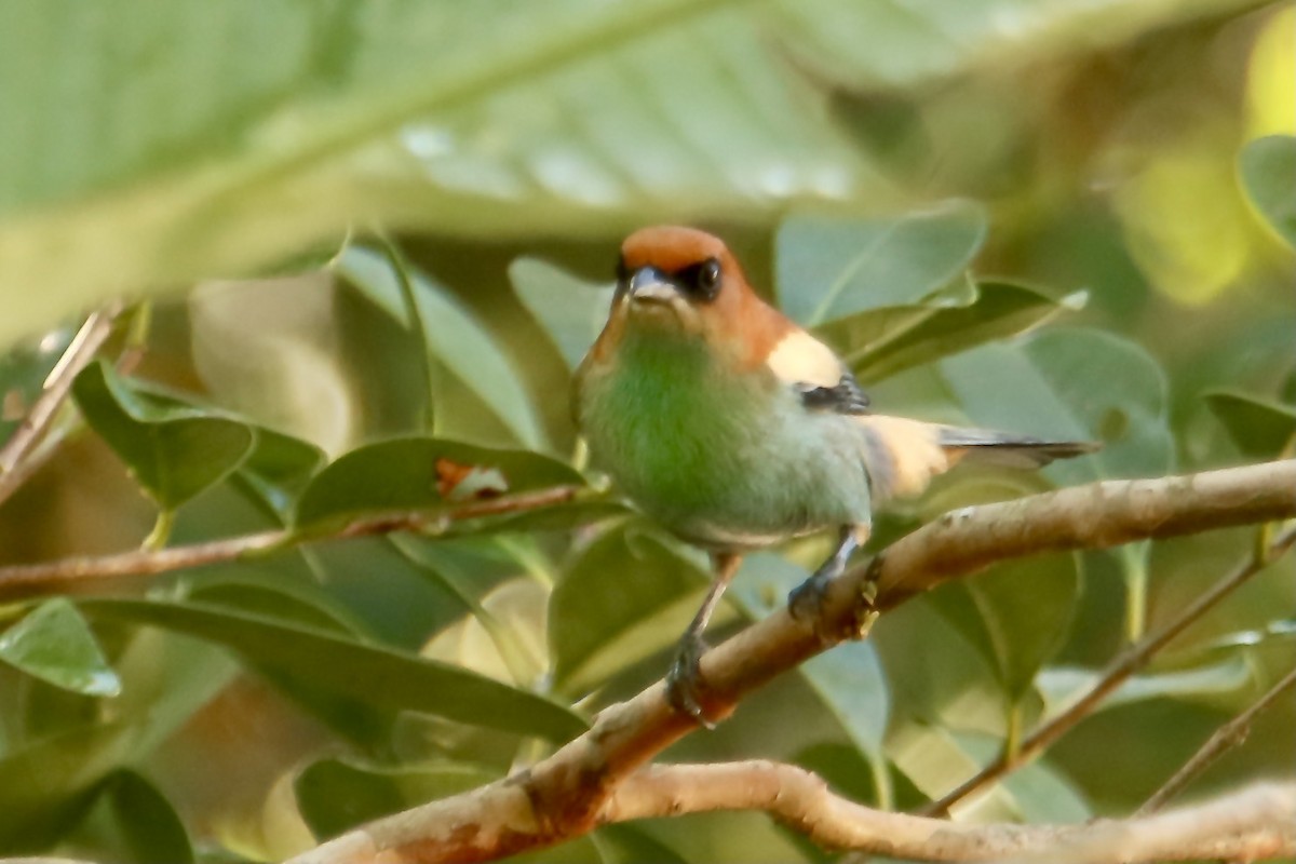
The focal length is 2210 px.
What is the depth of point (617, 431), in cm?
48.1
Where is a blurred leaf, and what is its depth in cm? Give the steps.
Position in the image: (356, 666)
Edge pixels: (89, 599), (582, 728)
Apparent span = √((582 − 89)² + (728 − 599)²) = 510 px
True span ≈ 9.5 cm
Distance = focal length × true span / apparent span = 2210 × 9.5 / 510 = 41.2 cm
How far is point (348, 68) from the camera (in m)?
0.216
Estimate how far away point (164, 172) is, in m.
0.213
